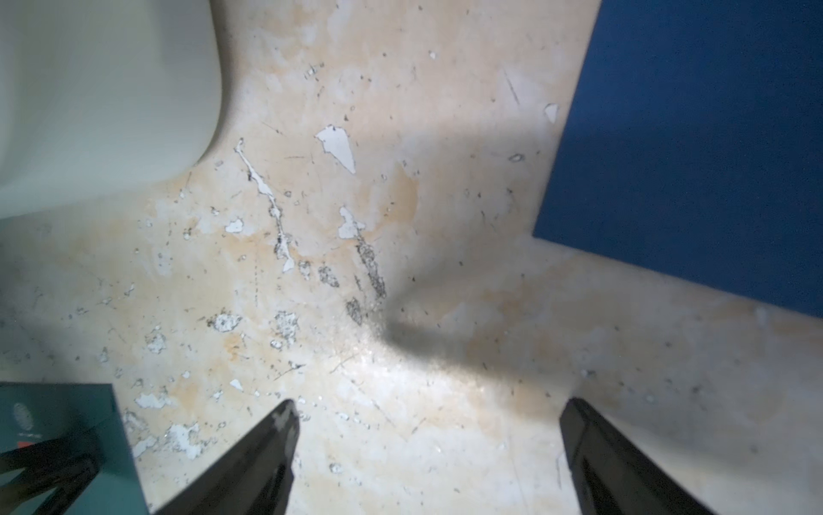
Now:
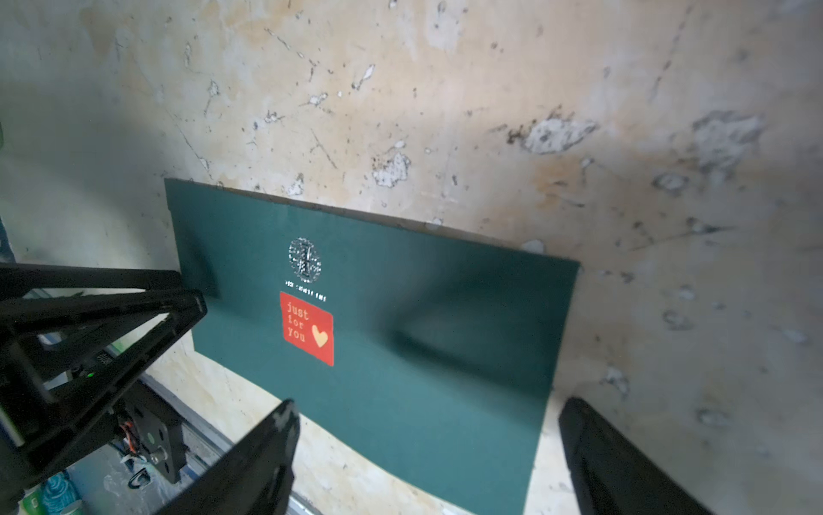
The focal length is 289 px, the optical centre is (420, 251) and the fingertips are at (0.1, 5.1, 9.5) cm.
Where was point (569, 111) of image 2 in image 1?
[228, 310]
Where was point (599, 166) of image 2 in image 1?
[248, 337]
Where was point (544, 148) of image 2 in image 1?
[224, 329]
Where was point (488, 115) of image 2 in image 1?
[195, 311]
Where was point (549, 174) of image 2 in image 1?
[230, 342]
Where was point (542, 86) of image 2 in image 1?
[214, 297]
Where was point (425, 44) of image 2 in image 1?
[157, 274]
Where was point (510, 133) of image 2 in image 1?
[207, 321]
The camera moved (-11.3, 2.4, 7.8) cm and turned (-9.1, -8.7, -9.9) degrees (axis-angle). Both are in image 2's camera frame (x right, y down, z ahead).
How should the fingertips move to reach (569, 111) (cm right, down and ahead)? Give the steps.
Same point in image 1: (228, 310)
Lens distortion: small
Without the rotation = (228, 310) rotated by (9.1, 8.7, 9.9) degrees = (285, 234)
Parallax in x = 285 - 569 = -284 px
Pixels from centre = 285 - 420 = -135 px
Depth = (focal length × move right - pixels from centre × move ahead) / parallax = (289 × (-11.3) - (-135) × 7.8) / (-284) = (-3265.7 - (-1053)) / (-284) = -2212.7 / (-284) = 7.8 cm
Right of the camera ≈ 4.0 cm
Down from the camera ≈ -3.5 cm
Offset = (right, down, depth) - fingertips = (4.0, -3.5, 7.8) - (0.1, 5.1, 9.5) = (3.9, -8.6, -1.7) cm
Between the fingers? no
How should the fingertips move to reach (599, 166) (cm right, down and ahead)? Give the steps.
Same point in image 1: (248, 337)
Lens distortion: small
Without the rotation = (248, 337) rotated by (9.1, 8.7, 9.9) degrees = (299, 261)
Parallax in x = 299 - 599 = -300 px
Pixels from centre = 299 - 420 = -121 px
Depth = (focal length × move right - pixels from centre × move ahead) / parallax = (289 × (-11.3) - (-121) × 7.8) / (-300) = (-3265.7 - (-943.8)) / (-300) = -2321.9 / (-300) = 7.7 cm
Right of the camera ≈ 4.8 cm
Down from the camera ≈ -2.1 cm
Offset = (right, down, depth) - fingertips = (4.8, -2.1, 7.7) - (0.1, 5.1, 9.5) = (4.7, -7.2, -1.8) cm
Between the fingers? no
